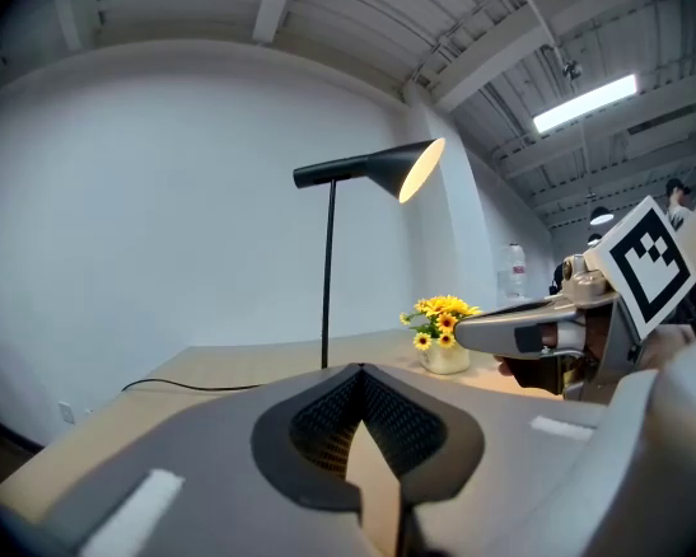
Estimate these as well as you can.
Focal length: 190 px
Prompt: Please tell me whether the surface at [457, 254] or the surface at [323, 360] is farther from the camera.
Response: The surface at [457, 254].

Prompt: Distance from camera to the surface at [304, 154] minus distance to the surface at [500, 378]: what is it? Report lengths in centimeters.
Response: 65.8 centimeters.

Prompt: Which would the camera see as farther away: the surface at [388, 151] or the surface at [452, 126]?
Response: The surface at [452, 126].

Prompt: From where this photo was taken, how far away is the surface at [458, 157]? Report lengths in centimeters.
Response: 137.3 centimeters.

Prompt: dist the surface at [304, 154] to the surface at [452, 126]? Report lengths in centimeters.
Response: 170.6 centimeters.

